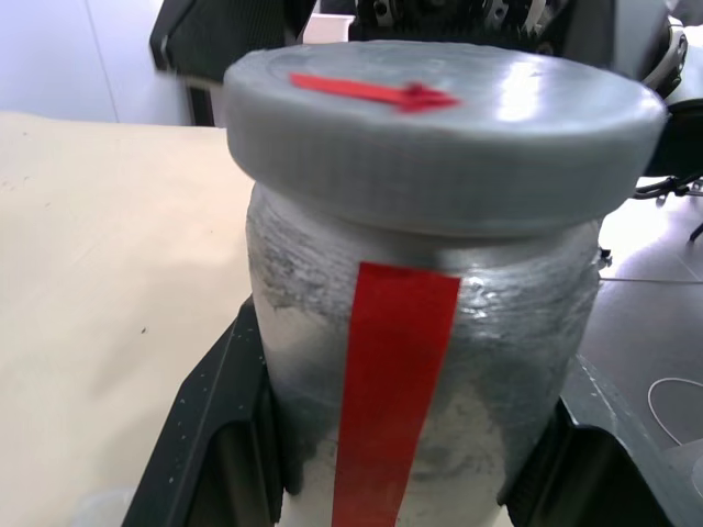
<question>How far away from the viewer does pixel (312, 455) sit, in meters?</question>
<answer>about 0.061 meters</answer>
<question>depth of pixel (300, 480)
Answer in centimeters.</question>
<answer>about 6.6 centimeters</answer>
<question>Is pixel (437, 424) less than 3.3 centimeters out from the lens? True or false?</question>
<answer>false</answer>
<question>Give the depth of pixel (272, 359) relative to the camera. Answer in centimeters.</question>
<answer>about 6.0 centimeters</answer>
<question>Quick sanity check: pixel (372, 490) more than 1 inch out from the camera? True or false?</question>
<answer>true</answer>
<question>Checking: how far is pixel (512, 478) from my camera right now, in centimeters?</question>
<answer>about 6.4 centimeters</answer>
